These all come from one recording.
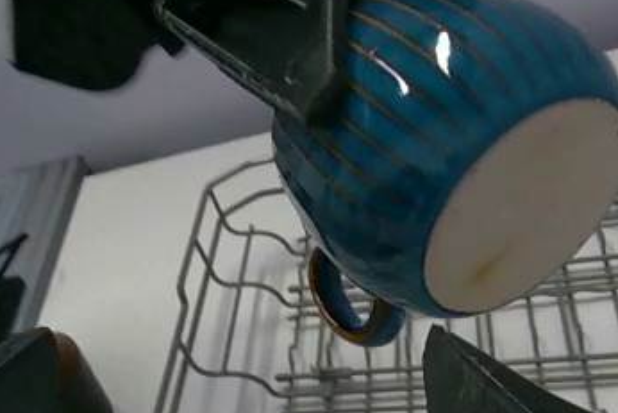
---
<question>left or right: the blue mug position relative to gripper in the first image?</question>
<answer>right</answer>
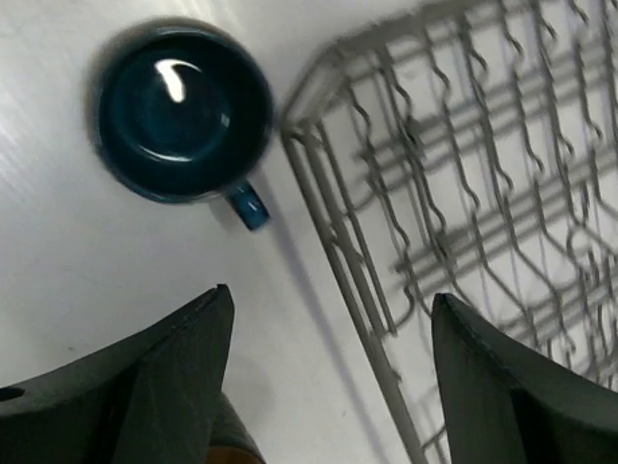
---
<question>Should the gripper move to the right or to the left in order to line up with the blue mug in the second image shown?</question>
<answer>left</answer>
